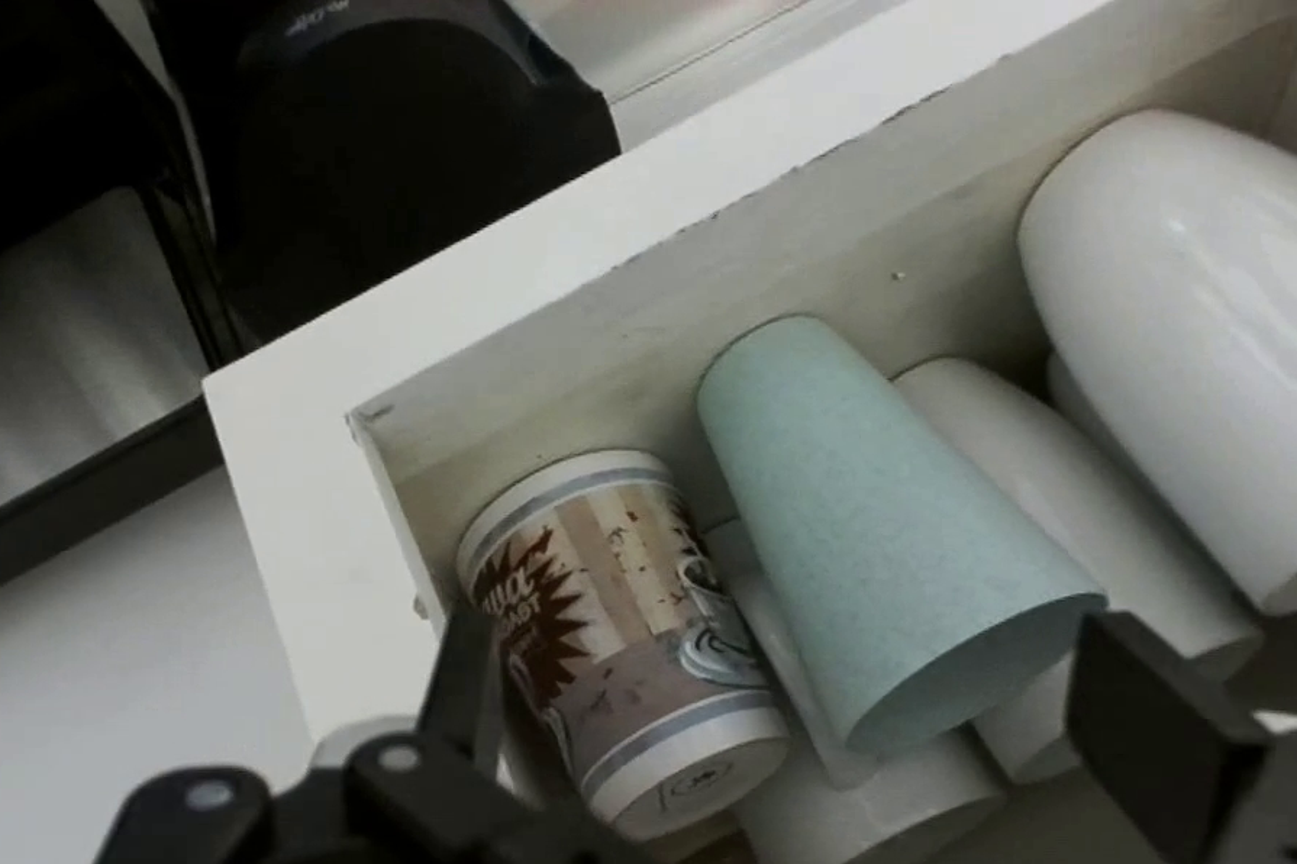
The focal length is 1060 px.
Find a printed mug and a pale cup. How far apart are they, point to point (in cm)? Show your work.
Printed mug: at (625, 624), depth ≈ 33.8 cm
Pale cup: at (887, 509), depth ≈ 30.3 cm
Difference in the image plane ≈ 8.2 cm
Depth difference = 33.8 − 30.3 = 3.5 cm
Straight-line distance = √(difference in the image plane² + depth difference²) = √(8.2² + 3.5²) = 8.9 cm
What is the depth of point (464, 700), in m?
0.13
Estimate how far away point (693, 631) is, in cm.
34.0
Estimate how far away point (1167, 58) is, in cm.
32.8
